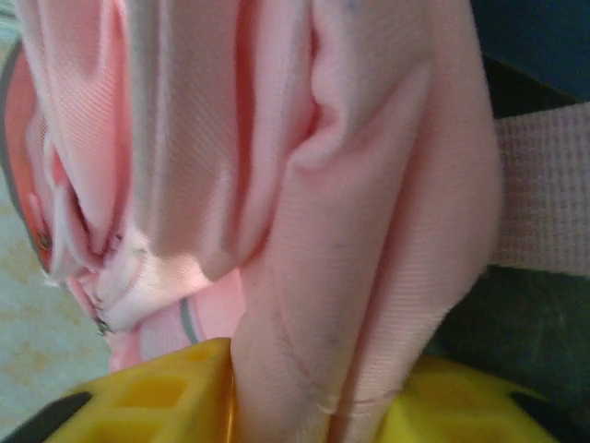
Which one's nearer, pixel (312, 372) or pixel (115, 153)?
pixel (312, 372)
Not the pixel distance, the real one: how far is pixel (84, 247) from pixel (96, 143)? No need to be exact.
2 in
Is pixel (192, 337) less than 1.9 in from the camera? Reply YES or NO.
NO
